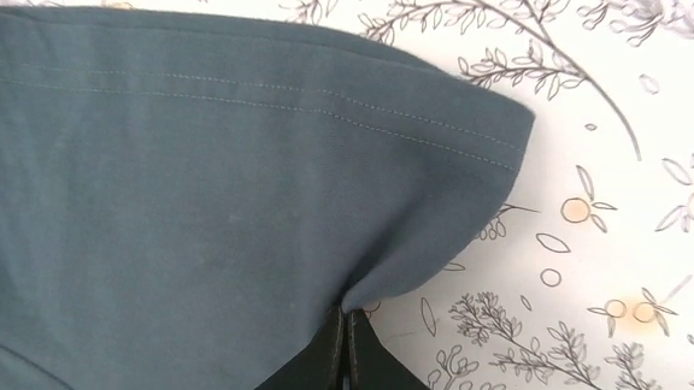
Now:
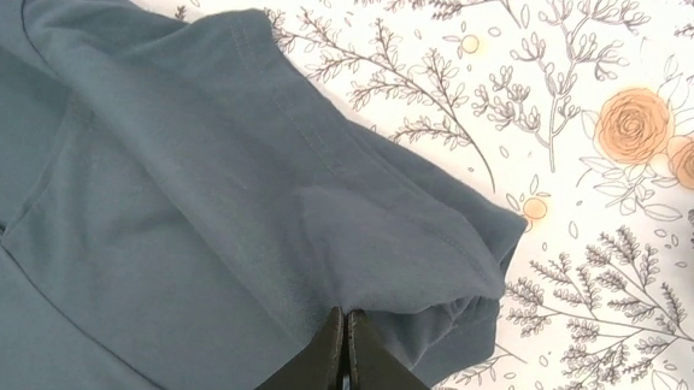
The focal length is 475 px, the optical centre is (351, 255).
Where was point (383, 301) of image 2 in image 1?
moved
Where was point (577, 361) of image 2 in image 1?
out of view
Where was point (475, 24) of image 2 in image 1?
out of view
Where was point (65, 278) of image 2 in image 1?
out of view
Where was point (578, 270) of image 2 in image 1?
out of view
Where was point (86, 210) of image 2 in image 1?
out of view
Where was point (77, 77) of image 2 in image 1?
out of view
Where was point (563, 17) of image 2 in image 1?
out of view
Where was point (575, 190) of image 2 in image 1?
out of view
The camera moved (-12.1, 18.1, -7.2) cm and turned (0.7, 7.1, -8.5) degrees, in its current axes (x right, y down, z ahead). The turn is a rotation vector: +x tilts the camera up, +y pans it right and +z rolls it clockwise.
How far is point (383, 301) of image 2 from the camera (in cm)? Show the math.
Same point in image 1: it moved, so can't triangulate
Depth ≈ 15.6 cm
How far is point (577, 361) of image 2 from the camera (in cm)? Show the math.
Same point in image 1: out of view, so can't triangulate
Depth ≈ 26.9 cm
